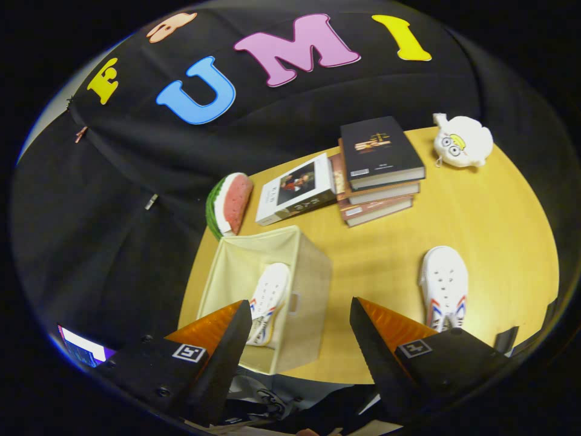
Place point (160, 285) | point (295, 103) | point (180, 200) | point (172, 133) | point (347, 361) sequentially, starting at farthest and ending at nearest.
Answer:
point (180, 200) > point (160, 285) > point (172, 133) > point (295, 103) > point (347, 361)

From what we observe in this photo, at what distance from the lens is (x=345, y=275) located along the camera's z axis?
1.300 ft

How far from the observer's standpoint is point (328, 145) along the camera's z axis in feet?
2.671

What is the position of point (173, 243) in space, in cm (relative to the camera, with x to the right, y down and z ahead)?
(-71.8, 17.1, 105.6)

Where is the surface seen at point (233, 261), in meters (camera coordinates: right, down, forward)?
(-0.122, 0.106, 0.404)

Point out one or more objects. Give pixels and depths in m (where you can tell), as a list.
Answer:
- white book [295,189]: 0.557 m
- white plush toy [462,142]
- wooden table [393,260]: 0.359 m
- beige fabric storage box [307,284]: 0.301 m
- watermelon-slice toy [229,204]: 0.649 m

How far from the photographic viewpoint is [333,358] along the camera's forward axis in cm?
29.0

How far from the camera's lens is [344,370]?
26.0 centimetres

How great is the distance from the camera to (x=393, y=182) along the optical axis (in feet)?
1.219

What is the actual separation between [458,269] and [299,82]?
808mm

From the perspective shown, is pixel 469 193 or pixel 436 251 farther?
pixel 469 193

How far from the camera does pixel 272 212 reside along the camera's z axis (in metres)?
0.571

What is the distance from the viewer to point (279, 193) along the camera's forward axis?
0.605 m

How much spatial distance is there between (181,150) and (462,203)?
3.715 feet

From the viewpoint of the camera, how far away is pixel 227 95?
0.634 metres

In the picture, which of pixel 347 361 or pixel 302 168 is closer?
pixel 347 361

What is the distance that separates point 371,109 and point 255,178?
610 mm

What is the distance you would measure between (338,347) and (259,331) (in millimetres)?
163
